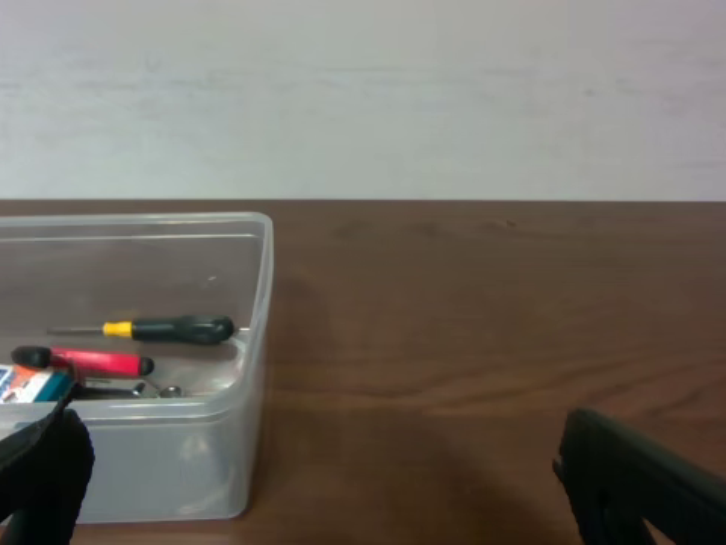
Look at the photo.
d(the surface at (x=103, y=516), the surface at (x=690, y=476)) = 27.1 centimeters
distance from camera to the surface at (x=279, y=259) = 49.1 centimeters
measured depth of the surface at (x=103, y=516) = 24.6 centimeters
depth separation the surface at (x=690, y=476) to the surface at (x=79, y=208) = 50.9 centimeters
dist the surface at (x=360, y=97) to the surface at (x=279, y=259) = 20.8 centimeters
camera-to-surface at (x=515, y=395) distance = 34.3 centimeters
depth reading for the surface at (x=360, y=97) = 54.8 centimeters
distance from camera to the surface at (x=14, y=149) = 55.8 centimeters
